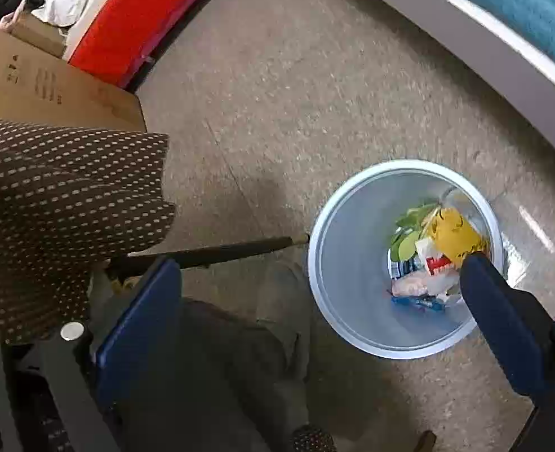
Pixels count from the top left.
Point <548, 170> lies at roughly 490 mm from the camera.
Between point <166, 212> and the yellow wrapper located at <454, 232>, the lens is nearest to point <166, 212>.
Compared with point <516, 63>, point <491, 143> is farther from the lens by 330 mm.
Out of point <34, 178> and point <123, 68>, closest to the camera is point <34, 178>.
